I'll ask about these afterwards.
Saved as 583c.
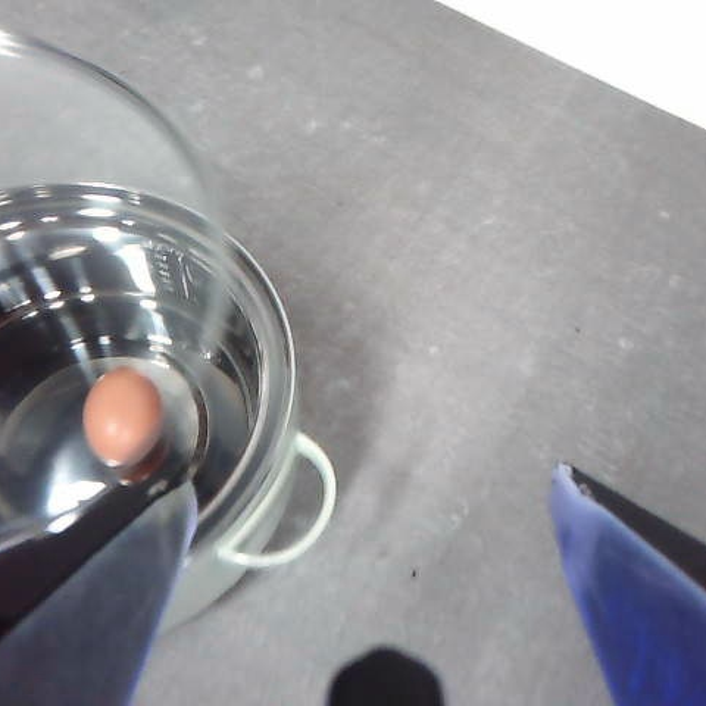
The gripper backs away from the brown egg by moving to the right.
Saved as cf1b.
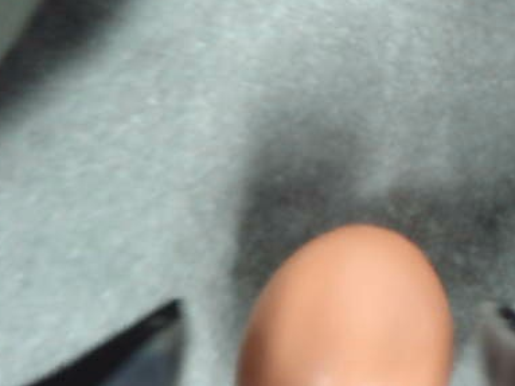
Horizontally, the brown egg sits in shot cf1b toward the right.
